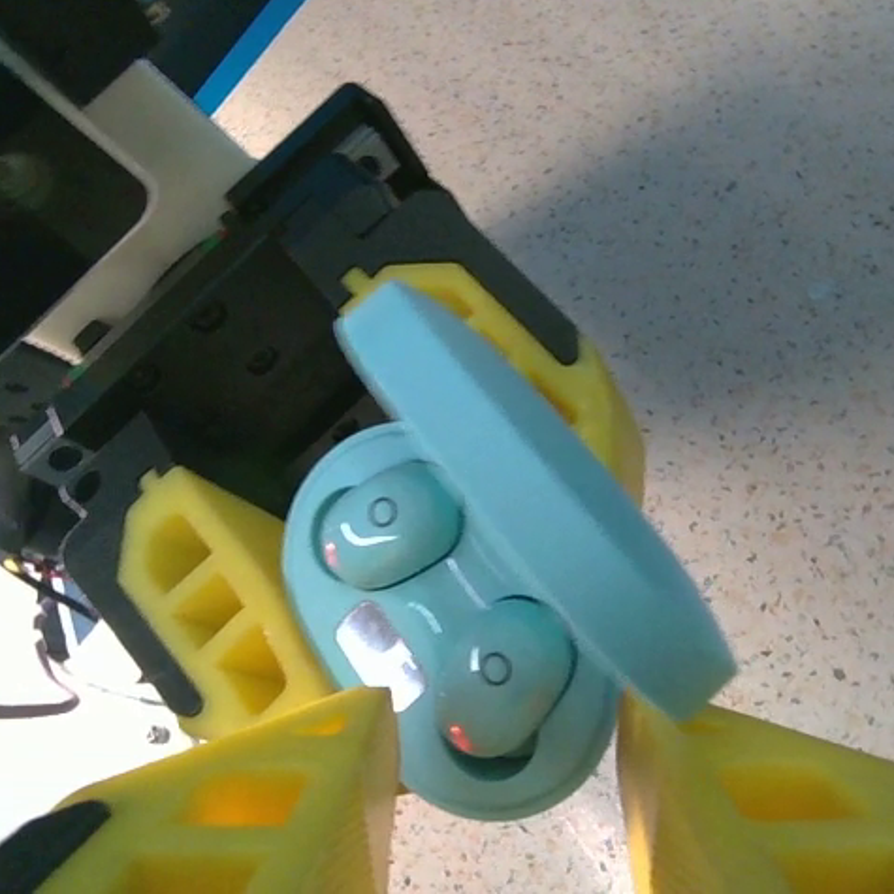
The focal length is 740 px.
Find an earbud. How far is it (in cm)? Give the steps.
Position in the image: (396, 522)
Opposite edges: (324, 563), (450, 495)
Size in the image = sqrt((450 - 324)**2 + (563 - 495)**2) = 143 px
Physical size ~ 2.0 cm
Distance from the camera = focal length * physical size / size in the image = 740 * 2.0 / 143 = 10.3 cm
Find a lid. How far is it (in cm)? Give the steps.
Position in the image: (559, 518)
Opposite edges: (373, 294), (706, 700)
Size in the image = sqrt((706 - 373)**2 + (700 - 294)**2) = 525 px
Physical size ~ 5.6 cm
Distance from the camera = focal length * physical size / size in the image = 740 * 5.6 / 525 = 7.9 cm
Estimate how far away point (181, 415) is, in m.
0.140
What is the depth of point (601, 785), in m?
0.261
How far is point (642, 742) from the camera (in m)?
0.080
